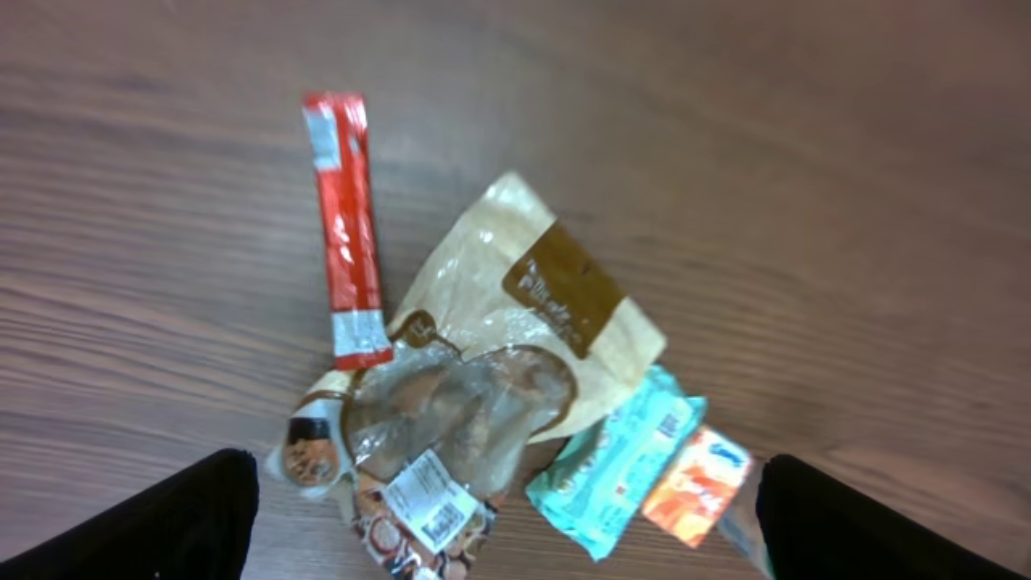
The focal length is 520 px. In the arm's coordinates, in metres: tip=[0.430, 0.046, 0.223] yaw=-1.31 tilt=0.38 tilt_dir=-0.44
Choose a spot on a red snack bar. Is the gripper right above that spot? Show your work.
Red snack bar: at (334, 110)
Going straight down, the gripper lands at: (417, 293)
Error right in the picture ≈ -0.044 m
Error up in the picture ≈ 0.106 m
Picture right, in the arm's axes = (cos(yaw), sin(yaw)) = (cos(-1.31), sin(-1.31)) = (0.258, -0.966)
Picture up, in the arm's axes = (-sin(yaw), cos(yaw)) = (0.966, 0.258)
Move = error right × picture right + error up × picture up = -0.044 × (0.258, -0.966) + 0.106 × (0.966, 0.258) = (0.091, 0.070) m
New position = tip + move = (0.430, 0.046) + (0.091, 0.070) = (0.521, 0.116) m
Distance to move = √(0.091² + 0.070²) = 0.115 m
Lined up (within 0.02 m)? 0.115 ≥ 0.02, so no
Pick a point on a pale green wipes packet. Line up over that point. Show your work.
Pale green wipes packet: at (588, 492)
Going straight down, the gripper lands at: (417, 293)
Error right in the picture ≈ 0.104 m
Error up in the picture ≈ -0.128 m
Picture right, in the arm's axes = (cos(yaw), sin(yaw)) = (cos(-1.31), sin(-1.31)) = (0.258, -0.966)
Picture up, in the arm's axes = (-sin(yaw), cos(yaw)) = (0.966, 0.258)
Move = error right × picture right + error up × picture up = 0.104 × (0.258, -0.966) + (-0.128) × (0.966, 0.258) = (-0.097, -0.133) m
New position = tip + move = (0.430, 0.046) + (-0.097, -0.133) = (0.333, -0.087) m
Distance to move = √((-0.097)² + (-0.133)²) = 0.165 m
Lined up already (within 0.02 m)? 0.165 ≥ 0.02, so no
